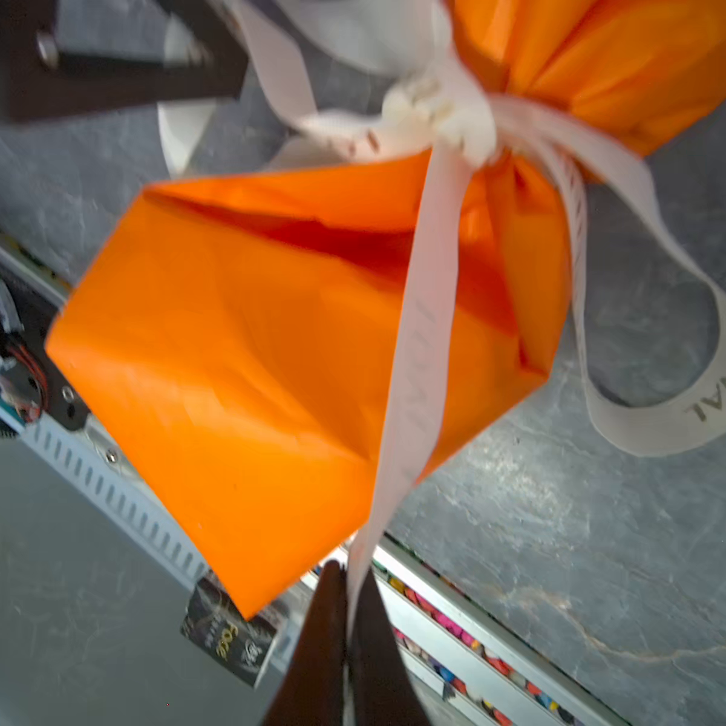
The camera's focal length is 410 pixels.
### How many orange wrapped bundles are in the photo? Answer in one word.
One

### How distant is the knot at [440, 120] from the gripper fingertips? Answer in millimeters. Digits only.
114

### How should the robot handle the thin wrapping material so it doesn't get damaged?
Grip gently, avoid tearing it

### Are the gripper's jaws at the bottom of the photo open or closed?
Closed on the ribbon

